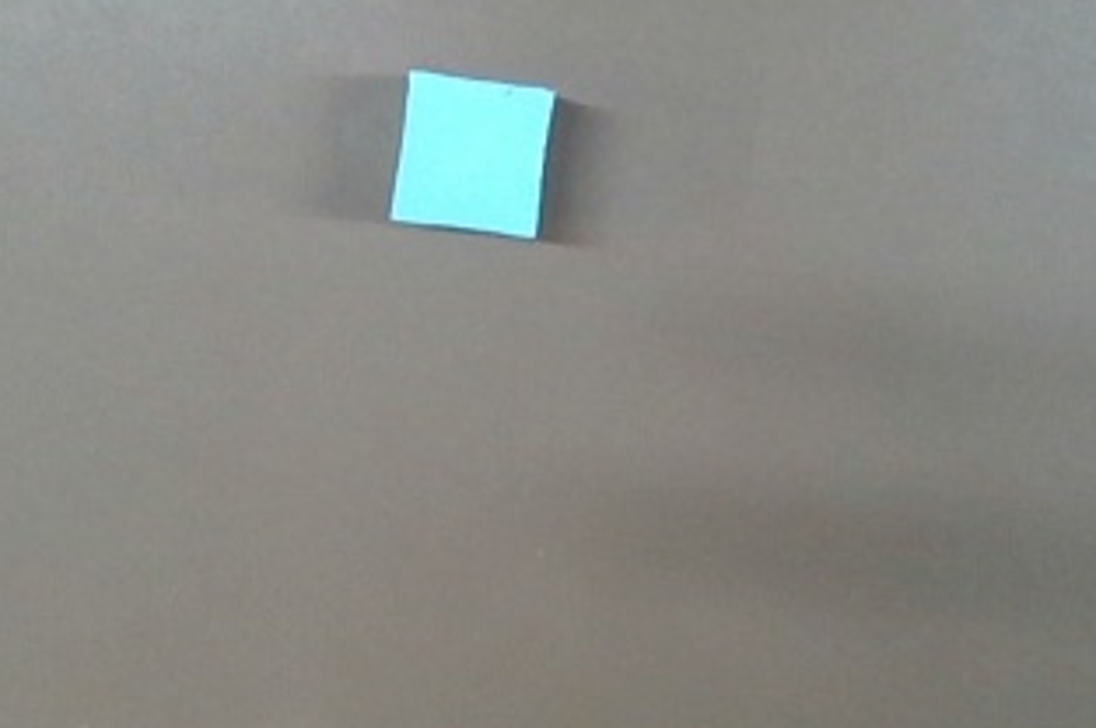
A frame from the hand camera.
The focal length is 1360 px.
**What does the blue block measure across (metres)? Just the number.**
0.057

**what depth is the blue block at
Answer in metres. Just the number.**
0.537

